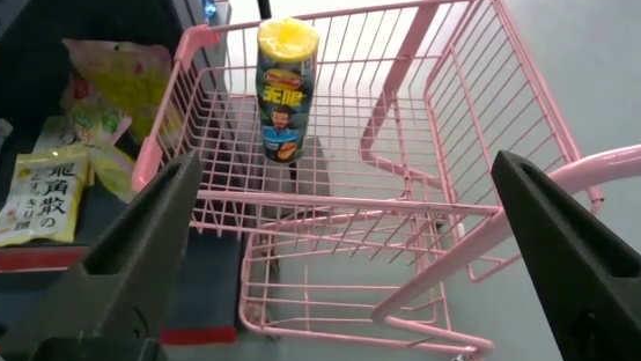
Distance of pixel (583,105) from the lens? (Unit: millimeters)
Approximately 1504 mm.

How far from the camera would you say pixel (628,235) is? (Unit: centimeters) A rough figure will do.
That's 118 cm.

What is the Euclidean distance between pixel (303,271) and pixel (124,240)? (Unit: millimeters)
About 1044 mm, straight-line.

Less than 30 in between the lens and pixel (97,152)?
Yes.

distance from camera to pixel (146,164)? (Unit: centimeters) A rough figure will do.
41 cm.

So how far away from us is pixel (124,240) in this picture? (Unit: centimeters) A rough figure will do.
Pixel (124,240) sits about 9 cm away.

